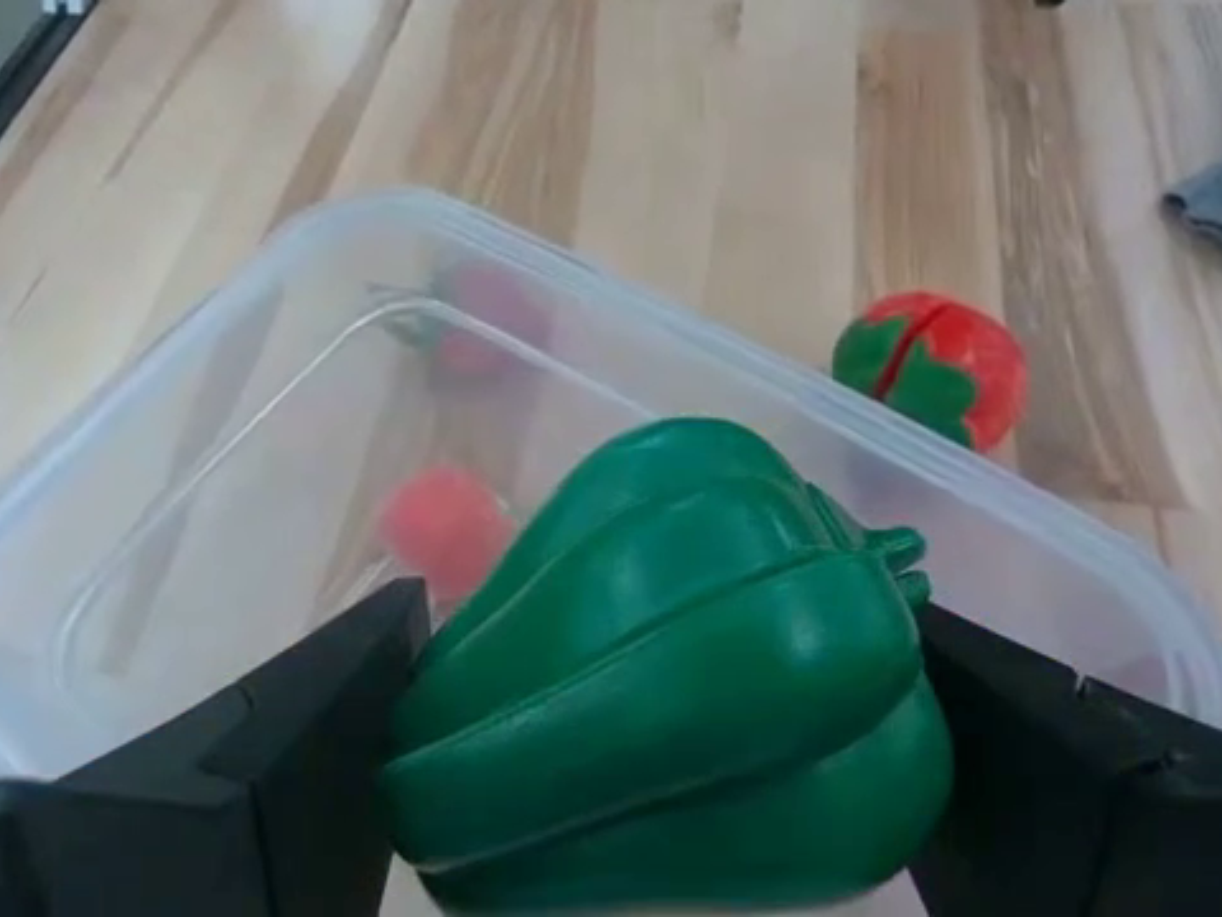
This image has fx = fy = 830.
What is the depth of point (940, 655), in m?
0.080
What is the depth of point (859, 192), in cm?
27.0
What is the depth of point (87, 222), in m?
0.292
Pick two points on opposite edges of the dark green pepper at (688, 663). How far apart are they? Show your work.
Actual size ≈ 5.0 cm
Edges: (417, 673), (923, 656)
Size in pixels = √((923 − 417)² + (673 − 656)²) = 506 px
